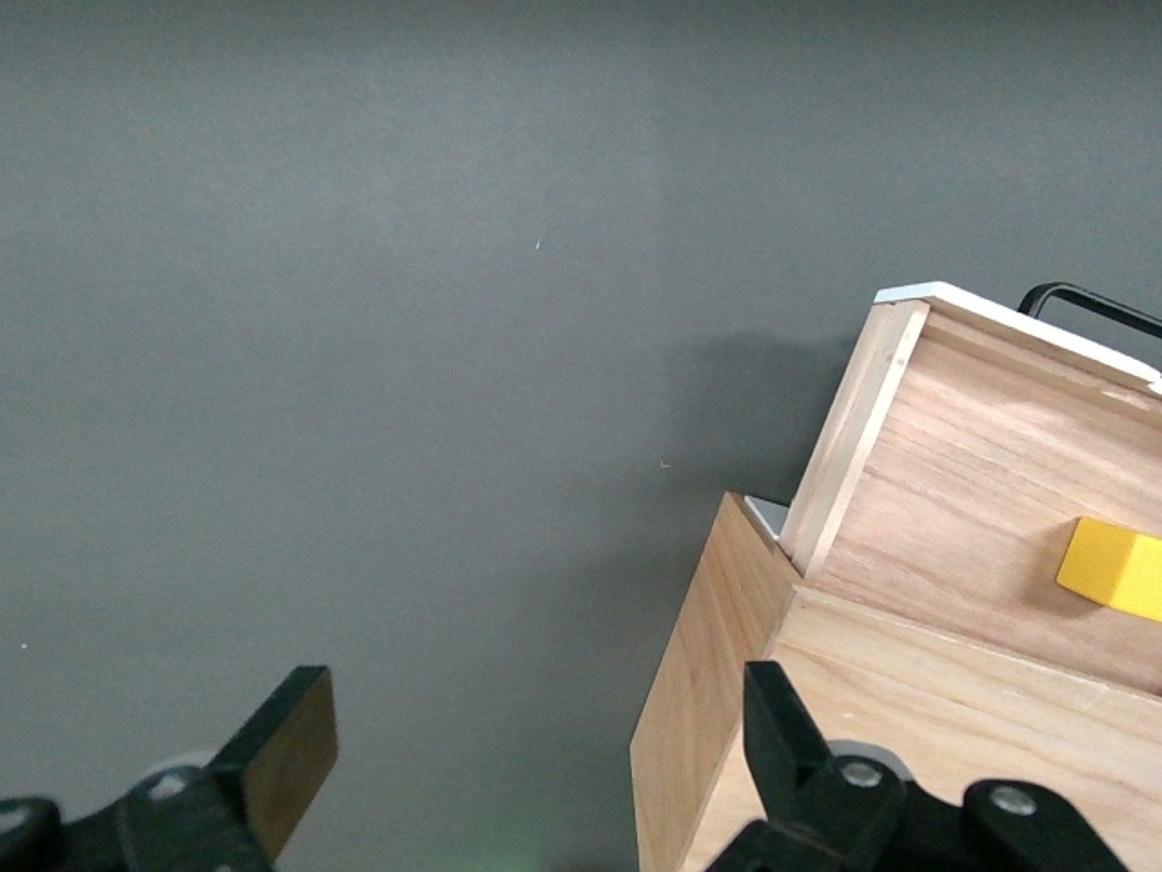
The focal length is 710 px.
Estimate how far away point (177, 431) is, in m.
0.591
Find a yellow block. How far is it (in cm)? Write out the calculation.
Pixel: (1112, 564)
Edge pixels: (1107, 603), (1131, 531)
Apparent size = √((1131 − 1107)² + (603 − 531)²) = 76 px
Actual size ≈ 4.8 cm
Distance = focal length × actual size ÷ apparent size = 710 × 4.8 ÷ 76 = 44.8 cm
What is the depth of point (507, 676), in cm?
63.5
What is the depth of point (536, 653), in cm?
63.0
